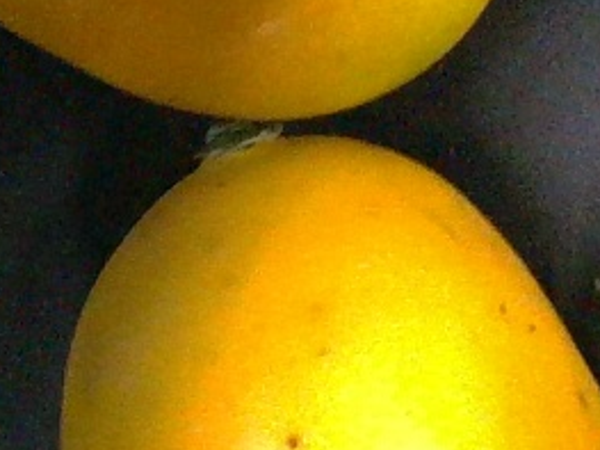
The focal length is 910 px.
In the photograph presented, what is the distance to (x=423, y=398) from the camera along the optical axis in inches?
3.16

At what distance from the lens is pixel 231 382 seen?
0.080 meters

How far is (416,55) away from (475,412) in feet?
0.104

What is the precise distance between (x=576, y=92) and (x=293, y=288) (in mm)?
47

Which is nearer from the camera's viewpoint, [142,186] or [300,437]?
[300,437]

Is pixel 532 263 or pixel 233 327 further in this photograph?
pixel 532 263

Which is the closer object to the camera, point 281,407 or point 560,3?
point 281,407

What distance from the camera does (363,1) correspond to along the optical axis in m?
0.075

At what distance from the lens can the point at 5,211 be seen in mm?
136

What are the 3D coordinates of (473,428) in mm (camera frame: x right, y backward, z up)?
(15, -81, -18)

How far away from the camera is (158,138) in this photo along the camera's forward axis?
0.411 feet

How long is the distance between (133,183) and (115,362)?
1.72 inches

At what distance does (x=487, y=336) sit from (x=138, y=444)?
0.111ft

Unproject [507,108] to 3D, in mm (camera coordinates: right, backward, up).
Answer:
(25, -112, 14)

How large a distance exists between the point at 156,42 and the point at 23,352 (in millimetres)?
78

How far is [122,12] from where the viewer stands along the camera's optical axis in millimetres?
78

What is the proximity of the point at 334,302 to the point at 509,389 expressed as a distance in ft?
0.059

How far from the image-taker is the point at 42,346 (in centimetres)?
14.0

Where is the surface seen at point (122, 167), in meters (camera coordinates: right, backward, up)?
(-0.026, -0.128, 0.008)

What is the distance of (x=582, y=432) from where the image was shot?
8.9cm

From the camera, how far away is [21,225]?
13.5 cm
